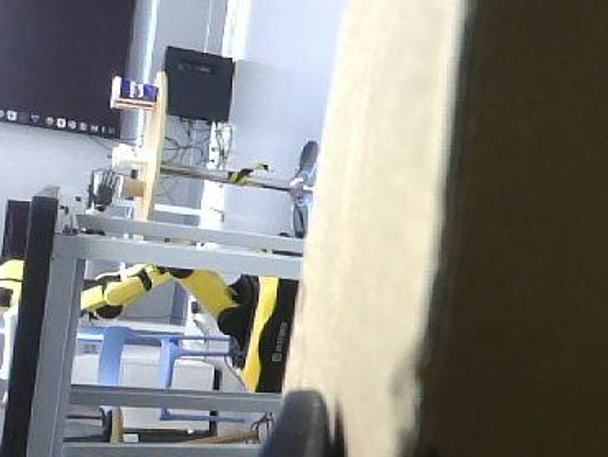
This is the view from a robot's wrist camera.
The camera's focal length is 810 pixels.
Input: distance from camera to pixel (x=28, y=142) in feet?
Output: 18.5 feet
Input: In terms of distance to the camera, which is greater: pixel (x=106, y=83) or pixel (x=28, y=299)?
Output: pixel (x=106, y=83)
Input: So is pixel (x=23, y=431) further from the camera than 10 feet, would you say?
Output: no
Input: How far away from the viewer does pixel (x=68, y=315) sit in feet?
Output: 6.8 feet
Input: Estimate the true distance between pixel (x=68, y=315) and pixel (x=23, y=431). In feet, please.
Output: 1.0 feet
Input: I want to know how far pixel (x=106, y=20) is from the camera. In feet, please.
Output: 18.4 feet
Input: Looking at this photo, what's the depth of pixel (x=2, y=137) in feet?
Output: 18.4 feet
Input: How far is pixel (x=2, y=137) away from pixel (x=28, y=299) in feet?
Output: 12.8 feet
